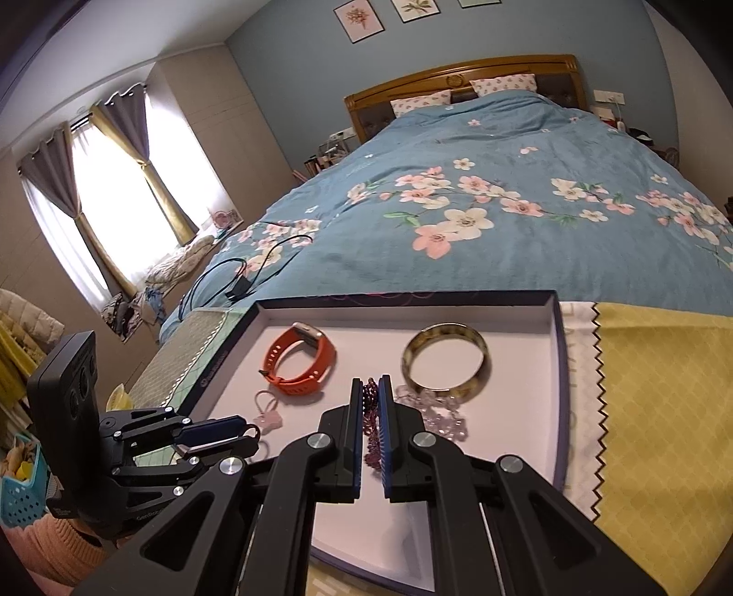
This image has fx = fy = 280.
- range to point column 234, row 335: 11.1 inches
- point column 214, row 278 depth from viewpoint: 32.3 inches
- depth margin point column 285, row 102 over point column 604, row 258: 67.8 inches
